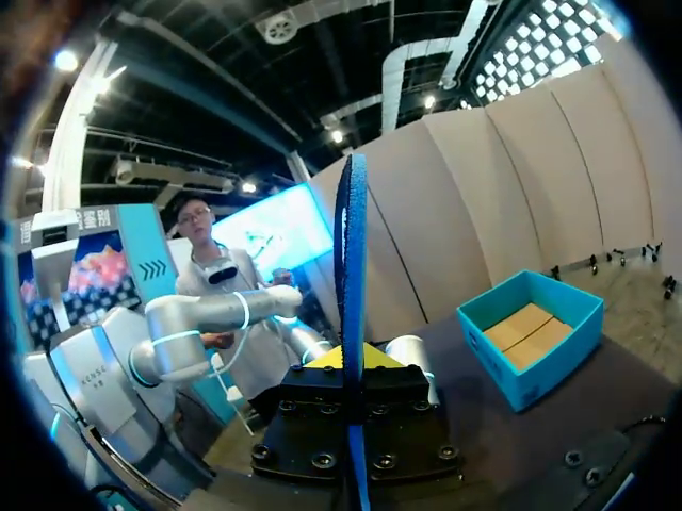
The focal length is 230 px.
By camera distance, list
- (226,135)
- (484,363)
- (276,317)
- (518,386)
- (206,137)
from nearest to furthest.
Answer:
1. (518,386)
2. (484,363)
3. (276,317)
4. (206,137)
5. (226,135)

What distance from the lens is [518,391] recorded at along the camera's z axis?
30.2 centimetres

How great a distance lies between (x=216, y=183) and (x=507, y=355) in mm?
6105

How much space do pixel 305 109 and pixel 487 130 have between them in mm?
4440

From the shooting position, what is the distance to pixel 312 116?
15.366 feet

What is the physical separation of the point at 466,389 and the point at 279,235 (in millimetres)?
1703

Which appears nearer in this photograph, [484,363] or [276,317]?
[484,363]

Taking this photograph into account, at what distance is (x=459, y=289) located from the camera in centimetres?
178.2

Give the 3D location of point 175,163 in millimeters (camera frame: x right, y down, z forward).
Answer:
(-3582, -1954, 3041)

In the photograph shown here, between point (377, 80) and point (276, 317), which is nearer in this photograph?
point (276, 317)

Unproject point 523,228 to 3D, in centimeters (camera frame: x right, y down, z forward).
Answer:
(158.2, -31.8, 167.5)

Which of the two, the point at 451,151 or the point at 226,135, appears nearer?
the point at 451,151

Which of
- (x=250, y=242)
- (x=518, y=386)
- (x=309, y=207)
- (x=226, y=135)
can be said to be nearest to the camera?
(x=518, y=386)

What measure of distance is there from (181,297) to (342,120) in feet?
20.29

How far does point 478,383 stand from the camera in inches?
18.60

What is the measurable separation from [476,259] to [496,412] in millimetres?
1517

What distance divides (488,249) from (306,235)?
1.54m

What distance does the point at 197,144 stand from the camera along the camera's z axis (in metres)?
3.25

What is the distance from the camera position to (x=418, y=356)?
45.1 cm

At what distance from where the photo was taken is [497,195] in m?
1.61

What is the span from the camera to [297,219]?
1.83 metres

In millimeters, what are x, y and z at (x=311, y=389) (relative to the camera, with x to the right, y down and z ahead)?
(-17, 48, 75)

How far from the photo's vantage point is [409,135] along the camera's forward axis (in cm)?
157.6
